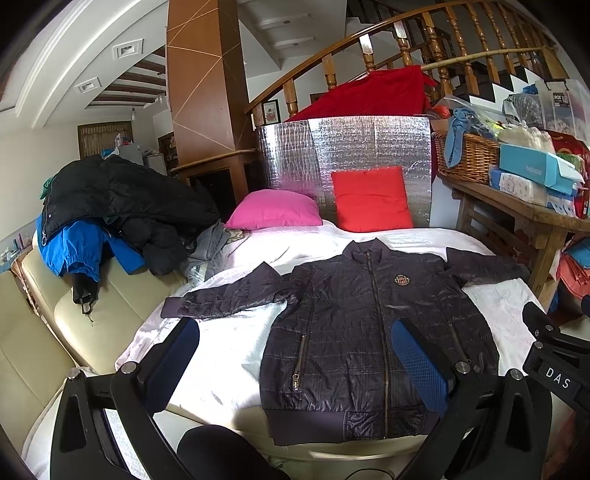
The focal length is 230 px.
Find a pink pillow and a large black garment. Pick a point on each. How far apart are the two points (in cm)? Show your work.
Pink pillow: at (263, 209), depth ≈ 91.6 cm
Large black garment: at (335, 382), depth ≈ 35.0 cm
Gap across the image ≈ 45.3 cm
Depth gap = 91.6 − 35.0 = 56.6 cm
Straight-line distance = √(gap across the image² + depth gap²) = √(45.3² + 56.6²) = 72.5 cm
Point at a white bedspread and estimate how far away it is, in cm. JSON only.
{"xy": [218, 384], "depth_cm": 38.9}
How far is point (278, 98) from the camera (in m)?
3.977
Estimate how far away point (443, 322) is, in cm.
41.5
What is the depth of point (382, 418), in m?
0.289
